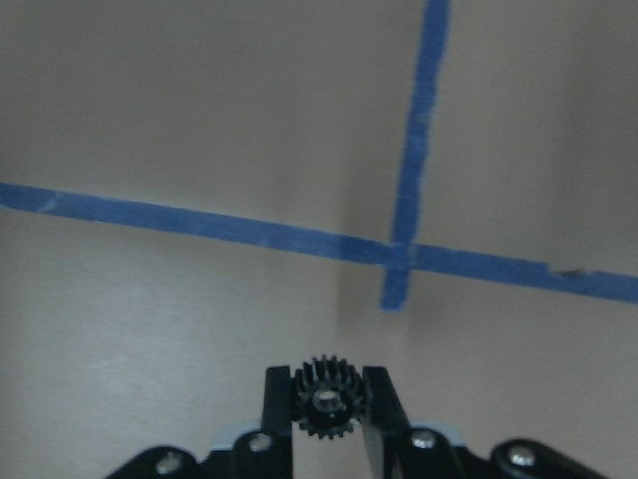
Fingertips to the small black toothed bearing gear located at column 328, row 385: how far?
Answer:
1.6 cm
